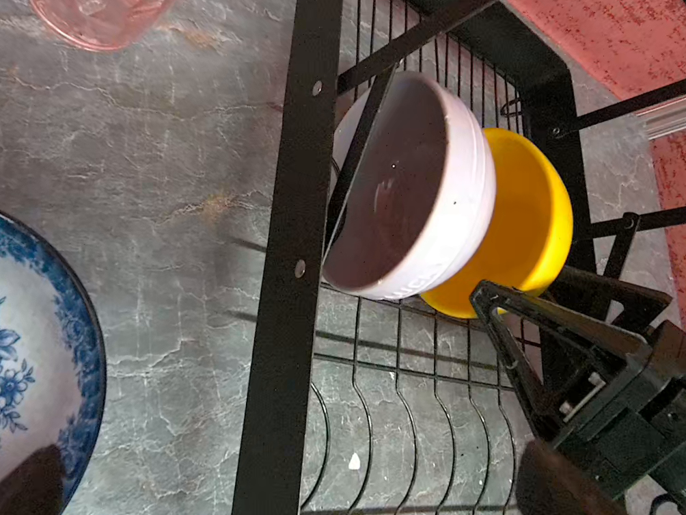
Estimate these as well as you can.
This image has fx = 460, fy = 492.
Would shoving the yellow bowl at (520,256) rightward bring it closer to the middle of the picture? -> no
Drag the yellow bowl at (520,256) horizontally toward the nearest side edge of the frame. Which of its sides is at the back, right or left? -> left
